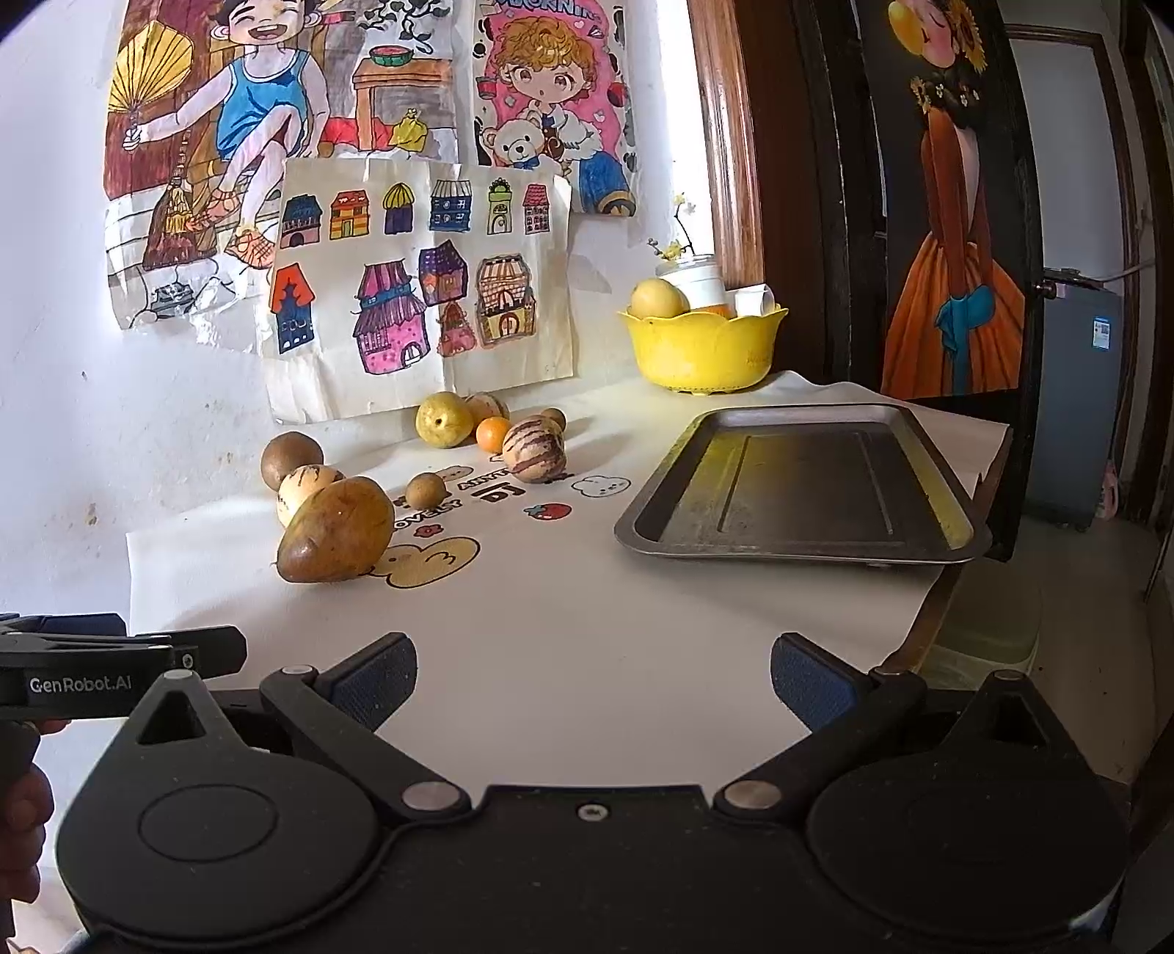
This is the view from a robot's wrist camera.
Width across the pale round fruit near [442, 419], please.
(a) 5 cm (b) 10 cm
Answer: a
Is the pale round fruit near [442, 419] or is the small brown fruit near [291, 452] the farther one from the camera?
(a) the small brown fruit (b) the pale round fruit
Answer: b
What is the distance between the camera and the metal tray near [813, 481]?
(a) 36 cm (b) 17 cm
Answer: a
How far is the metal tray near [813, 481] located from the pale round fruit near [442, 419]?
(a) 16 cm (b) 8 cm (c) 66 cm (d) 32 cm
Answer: d
